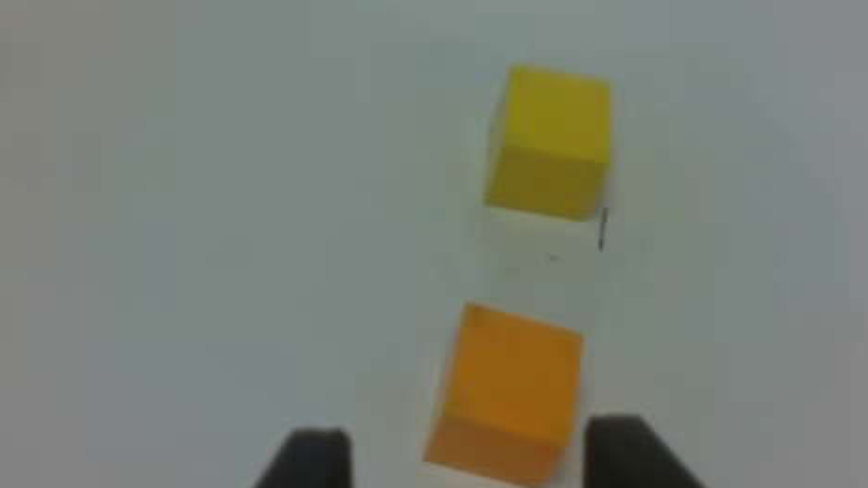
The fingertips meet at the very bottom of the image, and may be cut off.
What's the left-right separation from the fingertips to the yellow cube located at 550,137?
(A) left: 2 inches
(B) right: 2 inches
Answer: (B) right: 2 inches
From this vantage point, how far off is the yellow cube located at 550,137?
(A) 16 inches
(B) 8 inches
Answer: (A) 16 inches
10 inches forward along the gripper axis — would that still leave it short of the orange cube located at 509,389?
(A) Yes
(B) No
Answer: (B) No
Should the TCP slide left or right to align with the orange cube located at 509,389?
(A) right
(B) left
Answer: (A) right
